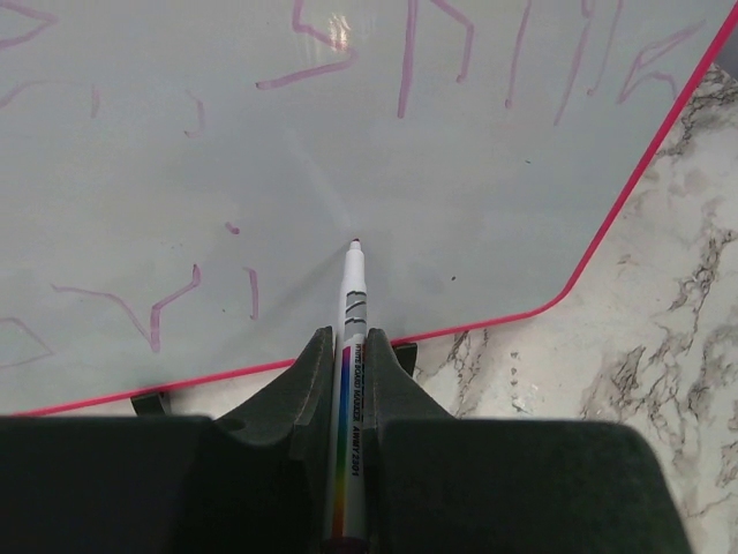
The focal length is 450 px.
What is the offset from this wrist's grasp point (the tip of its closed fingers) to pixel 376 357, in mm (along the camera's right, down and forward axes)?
(8, 0, -34)

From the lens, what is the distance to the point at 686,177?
1.254 feet

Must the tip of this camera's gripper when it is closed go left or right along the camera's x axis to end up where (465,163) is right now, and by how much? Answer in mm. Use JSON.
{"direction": "right", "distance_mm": 43}

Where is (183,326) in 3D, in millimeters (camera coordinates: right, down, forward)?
(-87, 20, 207)

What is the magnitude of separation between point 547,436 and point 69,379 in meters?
0.241

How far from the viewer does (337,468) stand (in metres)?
0.098

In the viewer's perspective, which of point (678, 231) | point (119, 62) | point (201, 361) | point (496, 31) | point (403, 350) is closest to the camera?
point (119, 62)

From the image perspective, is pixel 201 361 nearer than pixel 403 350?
Yes

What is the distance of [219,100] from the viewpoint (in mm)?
135

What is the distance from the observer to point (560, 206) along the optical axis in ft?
0.704

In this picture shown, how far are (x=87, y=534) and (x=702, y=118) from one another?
1.714 feet

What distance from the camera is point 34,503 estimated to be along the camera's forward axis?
1.25 inches

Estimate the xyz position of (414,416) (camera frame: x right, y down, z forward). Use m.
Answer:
(0.007, 0.024, 0.080)

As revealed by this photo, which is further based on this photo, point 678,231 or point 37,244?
point 678,231

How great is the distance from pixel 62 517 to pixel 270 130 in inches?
5.22

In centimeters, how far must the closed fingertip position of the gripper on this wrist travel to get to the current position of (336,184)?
6.0

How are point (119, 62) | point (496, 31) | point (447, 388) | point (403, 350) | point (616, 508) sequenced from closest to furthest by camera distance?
point (616, 508) → point (119, 62) → point (496, 31) → point (403, 350) → point (447, 388)

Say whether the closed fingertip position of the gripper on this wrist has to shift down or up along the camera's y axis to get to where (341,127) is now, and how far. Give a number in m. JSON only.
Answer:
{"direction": "up", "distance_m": 0.071}

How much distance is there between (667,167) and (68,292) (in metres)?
0.436

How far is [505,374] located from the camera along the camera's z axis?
30.0 centimetres

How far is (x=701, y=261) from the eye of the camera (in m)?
0.358

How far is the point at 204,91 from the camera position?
13.1 centimetres

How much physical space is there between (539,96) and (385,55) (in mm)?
63

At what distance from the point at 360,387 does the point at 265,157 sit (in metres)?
0.085

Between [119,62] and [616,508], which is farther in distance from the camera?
[119,62]

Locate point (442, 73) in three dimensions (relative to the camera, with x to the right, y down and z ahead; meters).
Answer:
(0.023, -0.069, 0.148)

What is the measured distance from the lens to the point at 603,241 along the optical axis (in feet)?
1.137
